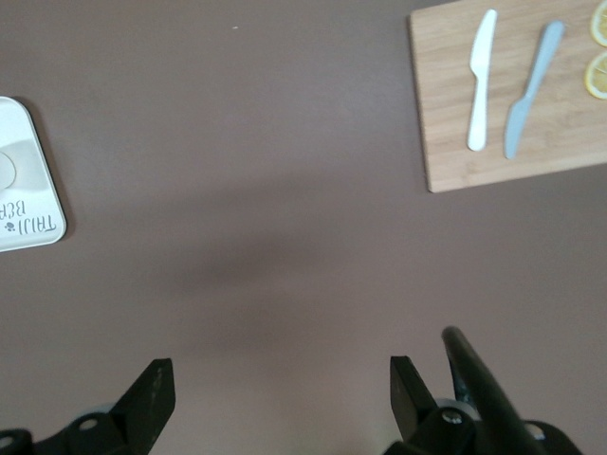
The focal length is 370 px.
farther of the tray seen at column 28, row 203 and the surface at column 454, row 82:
tray seen at column 28, row 203
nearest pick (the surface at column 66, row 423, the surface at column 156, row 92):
surface at column 156, row 92
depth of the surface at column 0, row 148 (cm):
54
